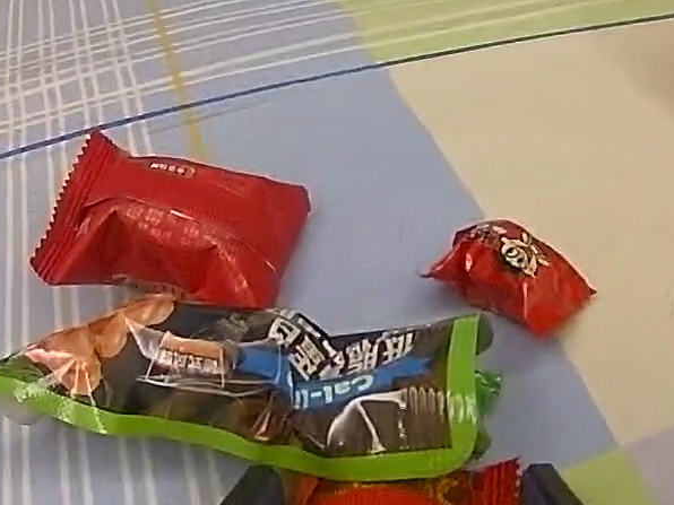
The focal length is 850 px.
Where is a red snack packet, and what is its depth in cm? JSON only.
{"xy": [214, 235], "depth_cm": 19.9}
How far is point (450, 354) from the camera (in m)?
0.157
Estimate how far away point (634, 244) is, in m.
0.227
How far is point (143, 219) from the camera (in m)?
0.197
